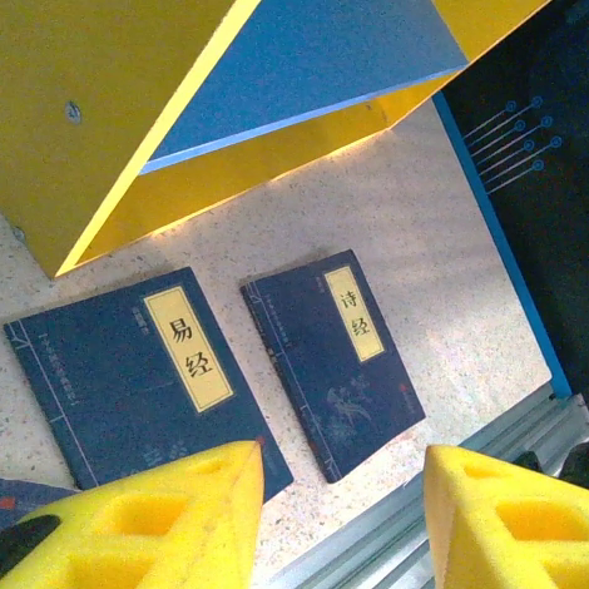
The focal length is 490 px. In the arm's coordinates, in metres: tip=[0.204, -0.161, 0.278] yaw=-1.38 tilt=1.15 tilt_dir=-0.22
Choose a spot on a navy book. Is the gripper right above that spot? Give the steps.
Navy book: at (320, 322)
Going straight down, the gripper lands at: (28, 529)
Offset right in the picture ~ 0.189 m
Offset up in the picture ~ 0.183 m
Picture right, in the arm's axes = (cos(yaw), sin(yaw)) = (cos(-1.38), sin(-1.38)) = (0.190, -0.982)
Picture up, in the arm's axes = (-sin(yaw), cos(yaw)) = (0.982, 0.190)
Move = offset right * picture right + offset up * picture up = 0.189 * (0.190, -0.982) + 0.183 * (0.982, 0.190) = (0.216, -0.151) m
Target = tip + move = (0.204, -0.161) + (0.216, -0.151) = (0.420, -0.312) m
Distance to move = sqrt(0.216**2 + (-0.151)**2) = 0.264 m
Lined up (within 0.02 m)? 0.264 >= 0.02, so no
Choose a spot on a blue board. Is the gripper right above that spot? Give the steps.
Blue board: at (315, 53)
Going straight down, the gripper lands at: (28, 529)
Offset right in the picture ~ 0.071 m
Offset up in the picture ~ 0.324 m
Picture right, in the arm's axes = (cos(yaw), sin(yaw)) = (cos(-1.38), sin(-1.38)) = (0.190, -0.982)
Picture up, in the arm's axes = (-sin(yaw), cos(yaw)) = (0.982, 0.190)
Move = offset right * picture right + offset up * picture up = 0.071 * (0.190, -0.982) + 0.324 * (0.982, 0.190) = (0.332, -0.008) m
Target = tip + move = (0.204, -0.161) + (0.332, -0.008) = (0.536, -0.169) m
Distance to move = sqrt(0.332**2 + (-0.008)**2) = 0.332 m
Lined up (within 0.02 m)? 0.332 >= 0.02, so no
